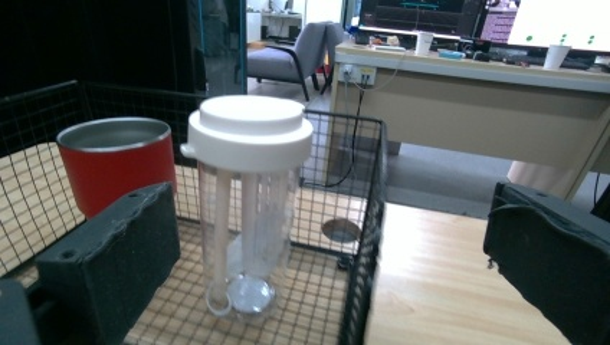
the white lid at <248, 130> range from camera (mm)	192
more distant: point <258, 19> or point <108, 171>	point <258, 19>
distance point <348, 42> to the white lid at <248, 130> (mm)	1633
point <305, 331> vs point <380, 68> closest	point <305, 331>
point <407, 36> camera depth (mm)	1649
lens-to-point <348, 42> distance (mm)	1659
